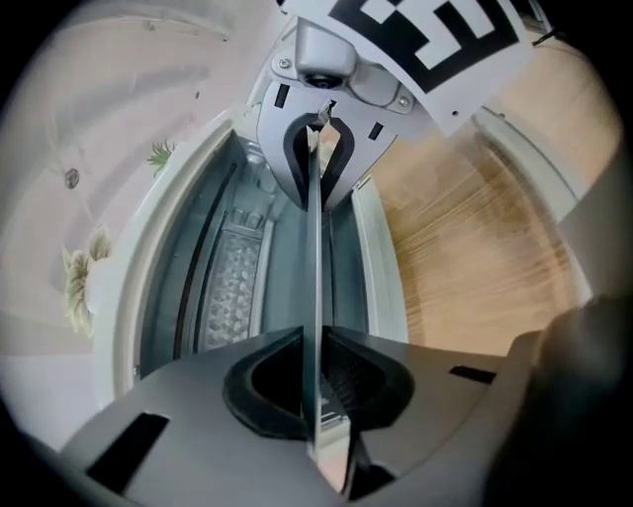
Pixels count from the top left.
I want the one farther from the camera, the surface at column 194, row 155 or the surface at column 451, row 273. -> The surface at column 451, row 273
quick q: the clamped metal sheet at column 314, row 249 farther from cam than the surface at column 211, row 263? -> No
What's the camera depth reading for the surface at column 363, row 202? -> Roughly 22.1cm
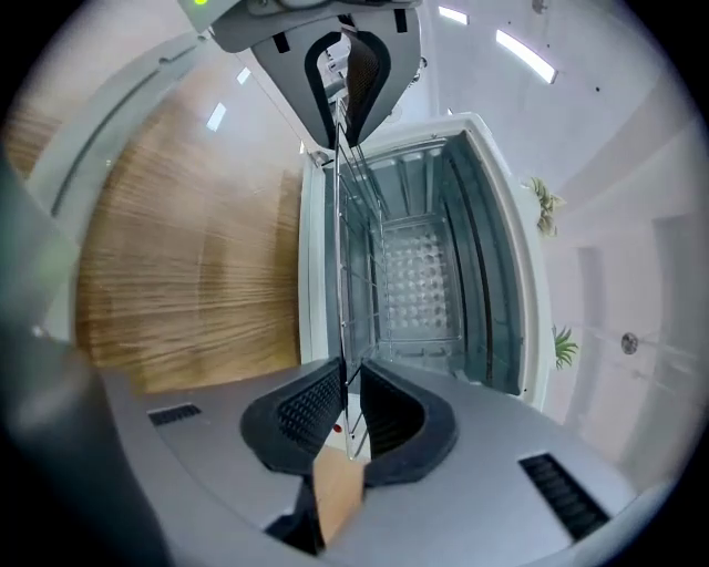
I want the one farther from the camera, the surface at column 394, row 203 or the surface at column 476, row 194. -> The surface at column 394, row 203
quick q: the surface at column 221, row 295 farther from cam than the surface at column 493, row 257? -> No
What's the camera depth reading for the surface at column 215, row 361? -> Roughly 9.7cm
